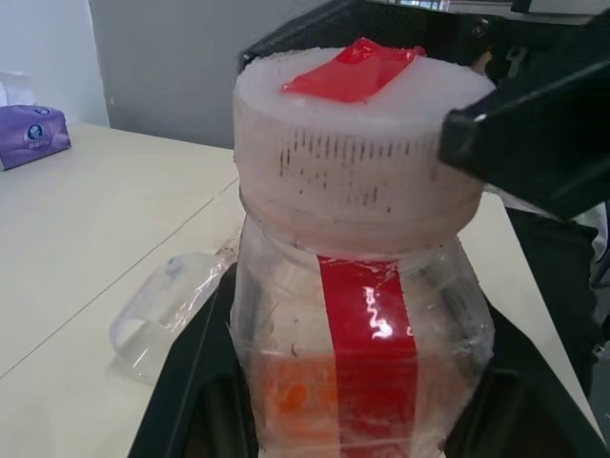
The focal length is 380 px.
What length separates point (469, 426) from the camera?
0.205ft

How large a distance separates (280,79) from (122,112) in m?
0.87

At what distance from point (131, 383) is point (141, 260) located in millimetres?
145

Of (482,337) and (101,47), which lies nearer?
(482,337)

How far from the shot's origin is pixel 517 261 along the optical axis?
42.7cm

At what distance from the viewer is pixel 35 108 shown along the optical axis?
0.57 m

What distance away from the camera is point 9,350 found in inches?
10.47

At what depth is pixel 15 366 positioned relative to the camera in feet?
0.84

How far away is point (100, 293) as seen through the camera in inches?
12.74

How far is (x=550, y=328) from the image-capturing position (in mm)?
327

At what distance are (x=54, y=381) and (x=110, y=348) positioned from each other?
0.124ft

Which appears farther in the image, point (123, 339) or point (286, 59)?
point (123, 339)

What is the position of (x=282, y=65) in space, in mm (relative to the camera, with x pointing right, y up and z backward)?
(-4, 30, -67)

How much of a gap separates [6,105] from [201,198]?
0.34 meters

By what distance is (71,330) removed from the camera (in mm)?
285

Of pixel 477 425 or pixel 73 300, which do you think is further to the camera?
pixel 73 300

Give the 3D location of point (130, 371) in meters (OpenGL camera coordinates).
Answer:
(-0.122, -0.097, -0.258)
